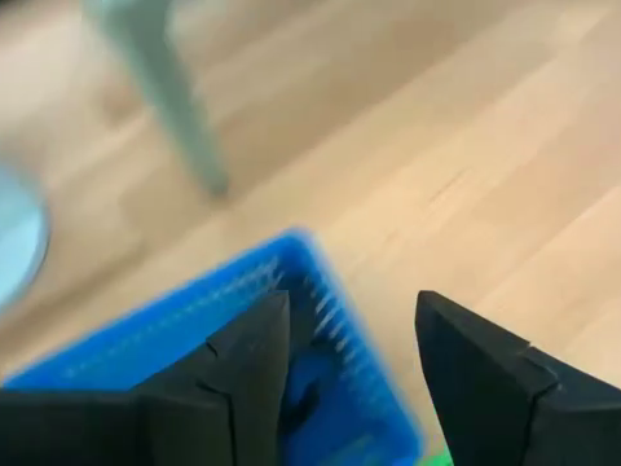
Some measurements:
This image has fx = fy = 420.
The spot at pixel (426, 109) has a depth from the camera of 0.287 m.
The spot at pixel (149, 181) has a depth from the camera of 0.272 m.
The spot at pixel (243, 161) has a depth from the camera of 0.276 m.
